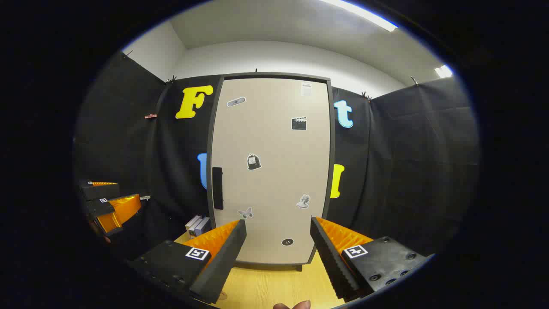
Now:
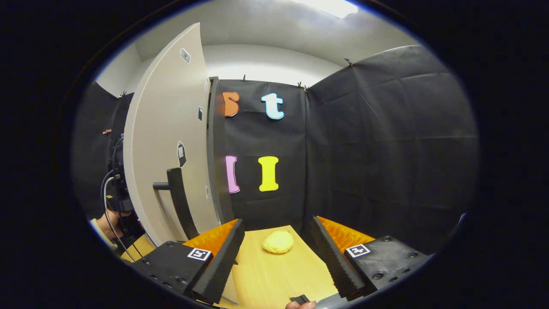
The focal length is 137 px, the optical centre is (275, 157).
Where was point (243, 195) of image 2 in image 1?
hidden
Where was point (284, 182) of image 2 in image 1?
[343, 190]
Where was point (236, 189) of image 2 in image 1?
hidden
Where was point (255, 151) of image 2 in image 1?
hidden
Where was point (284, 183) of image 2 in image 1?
[343, 191]
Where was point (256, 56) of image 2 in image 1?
[321, 61]
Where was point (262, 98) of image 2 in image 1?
[334, 105]
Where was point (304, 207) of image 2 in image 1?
[355, 216]
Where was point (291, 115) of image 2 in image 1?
[358, 124]
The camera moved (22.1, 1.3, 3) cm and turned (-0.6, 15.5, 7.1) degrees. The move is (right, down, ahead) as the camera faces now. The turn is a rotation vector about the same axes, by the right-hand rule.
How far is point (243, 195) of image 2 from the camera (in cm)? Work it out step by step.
In image 1: hidden, so can't triangulate
Estimated depth ≈ 90.6 cm
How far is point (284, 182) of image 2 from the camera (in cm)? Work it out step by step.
In image 1: (343, 190)
Lens distortion: too large to triangulate
Estimated depth ≈ 100.1 cm
